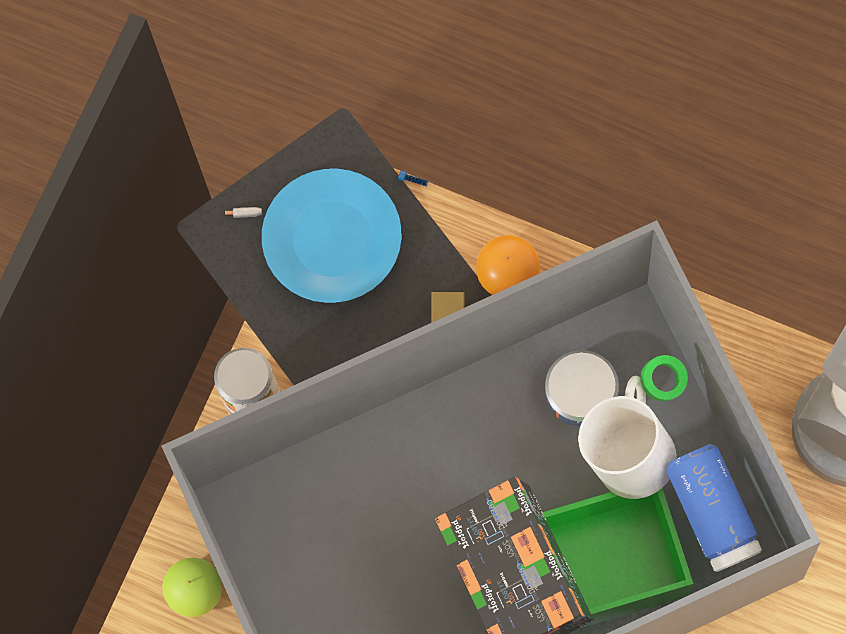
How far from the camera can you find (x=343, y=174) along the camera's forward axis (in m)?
3.486

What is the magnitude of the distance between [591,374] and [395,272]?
26.9cm

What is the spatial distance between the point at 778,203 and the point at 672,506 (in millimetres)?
1136

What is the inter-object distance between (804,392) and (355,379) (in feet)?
1.726

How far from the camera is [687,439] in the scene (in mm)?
3399

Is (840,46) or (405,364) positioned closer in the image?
(405,364)

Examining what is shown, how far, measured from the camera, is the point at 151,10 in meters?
4.541

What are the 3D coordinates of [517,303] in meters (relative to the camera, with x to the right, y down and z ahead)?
(0.105, -0.015, 3.275)

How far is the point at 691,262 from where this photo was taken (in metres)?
4.398

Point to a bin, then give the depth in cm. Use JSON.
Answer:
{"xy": [622, 553], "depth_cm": 336.4}

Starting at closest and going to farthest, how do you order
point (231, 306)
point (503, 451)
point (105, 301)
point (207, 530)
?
point (207, 530) < point (503, 451) < point (105, 301) < point (231, 306)

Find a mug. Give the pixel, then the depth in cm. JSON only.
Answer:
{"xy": [627, 444], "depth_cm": 332.2}

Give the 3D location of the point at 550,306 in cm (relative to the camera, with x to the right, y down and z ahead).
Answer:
(14.6, -1.2, 335.1)

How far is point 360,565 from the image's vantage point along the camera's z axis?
3375mm

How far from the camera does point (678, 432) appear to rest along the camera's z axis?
3.402m

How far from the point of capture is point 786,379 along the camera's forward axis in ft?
11.209

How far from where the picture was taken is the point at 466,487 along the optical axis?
339.5cm

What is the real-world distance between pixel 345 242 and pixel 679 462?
510 millimetres

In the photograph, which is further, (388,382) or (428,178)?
(428,178)
